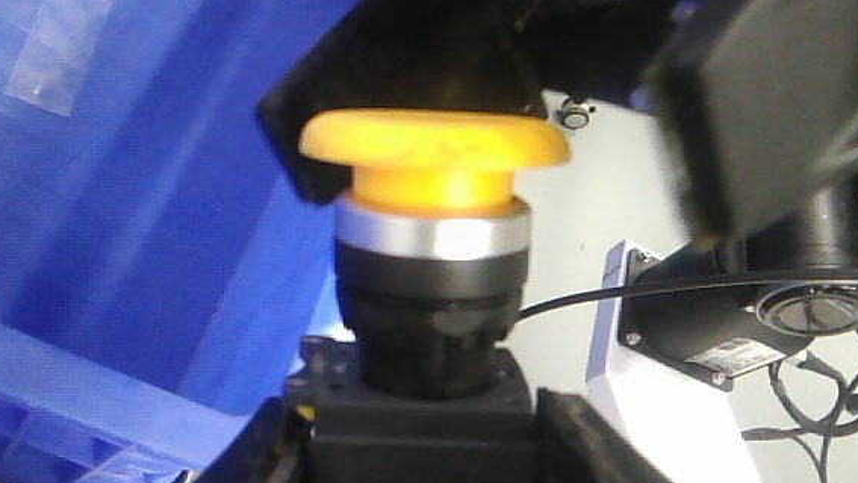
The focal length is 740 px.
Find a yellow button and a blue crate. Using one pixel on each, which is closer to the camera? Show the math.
Yellow button: pixel (422, 161), depth ≈ 9.5 cm
Blue crate: pixel (133, 259), depth ≈ 37.0 cm
Comparison: 9.5 < 37.0
Closer to the camera: yellow button
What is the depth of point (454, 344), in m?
0.106
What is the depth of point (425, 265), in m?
0.100
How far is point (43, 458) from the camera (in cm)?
29.3
